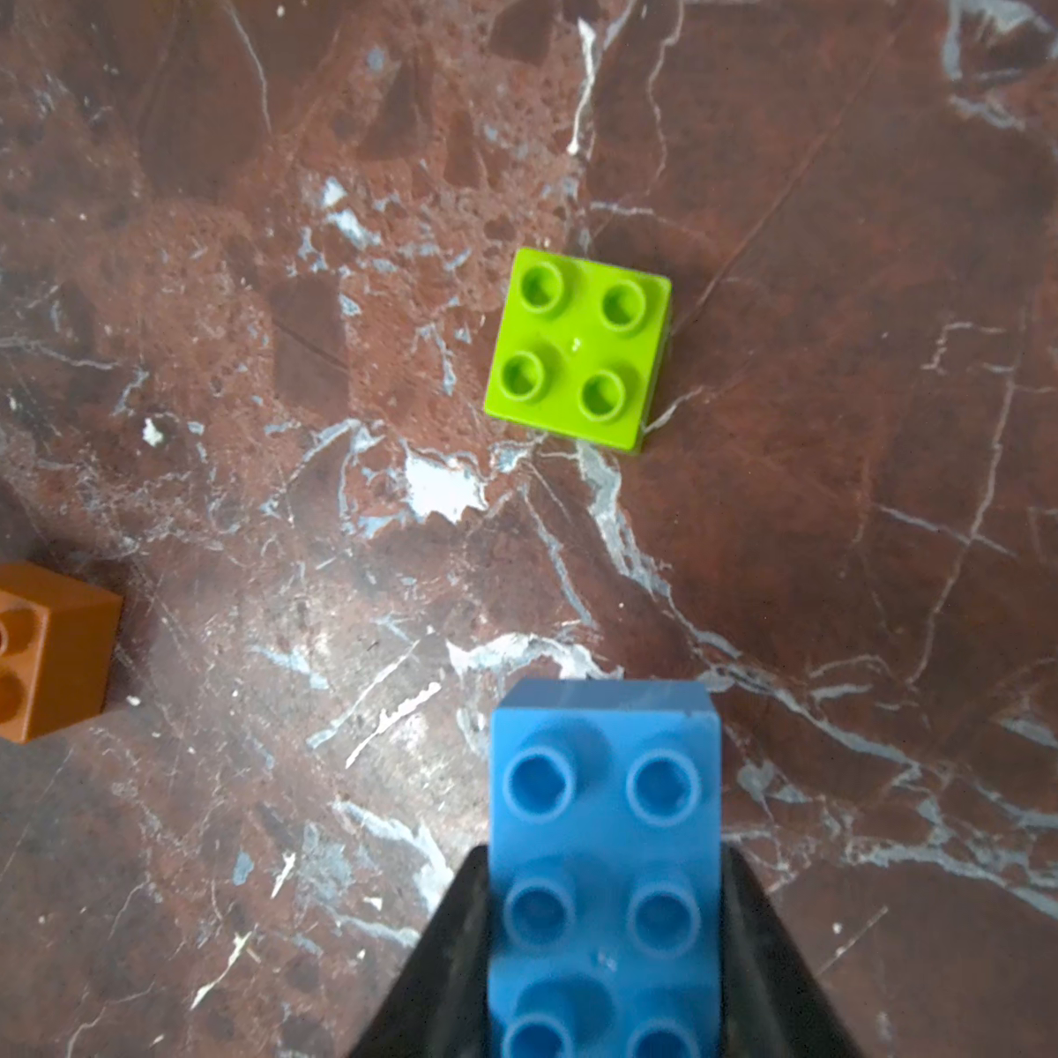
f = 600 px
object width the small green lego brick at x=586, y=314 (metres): 0.033
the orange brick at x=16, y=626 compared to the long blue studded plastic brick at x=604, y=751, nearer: long blue studded plastic brick
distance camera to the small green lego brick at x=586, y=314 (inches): 4.6
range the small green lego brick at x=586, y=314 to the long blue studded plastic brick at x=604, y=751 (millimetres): 77
